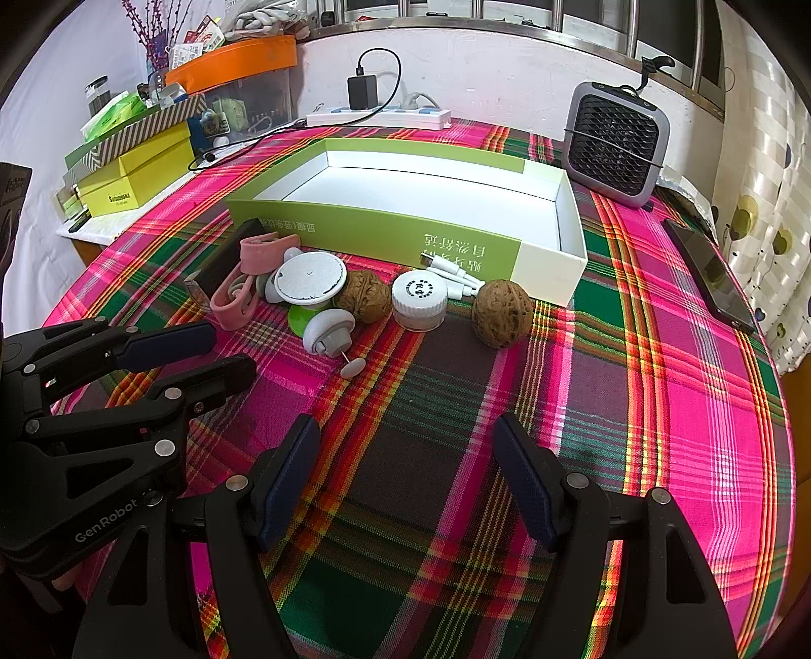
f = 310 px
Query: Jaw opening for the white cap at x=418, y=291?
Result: 2.6 cm.
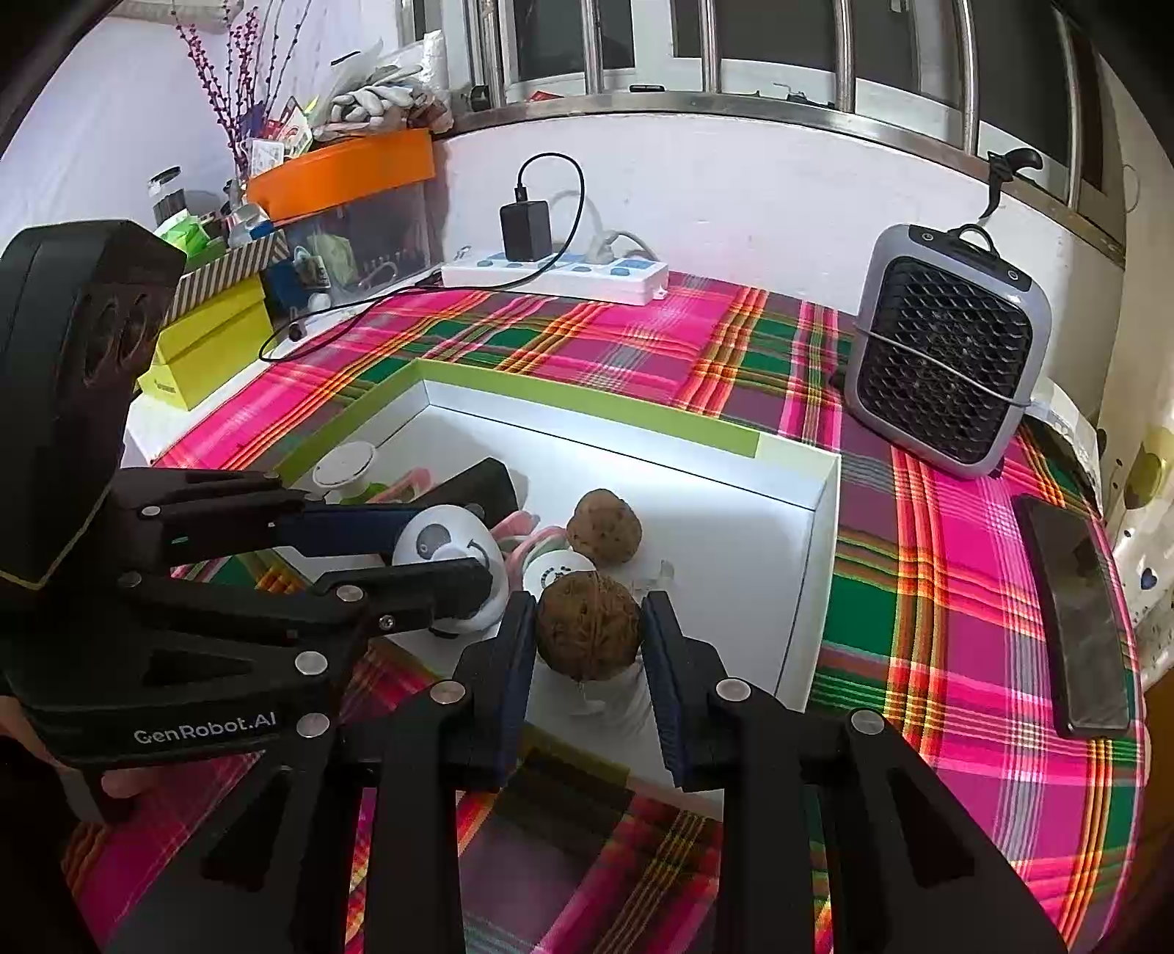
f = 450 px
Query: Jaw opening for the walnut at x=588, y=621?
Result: 2.6 cm.
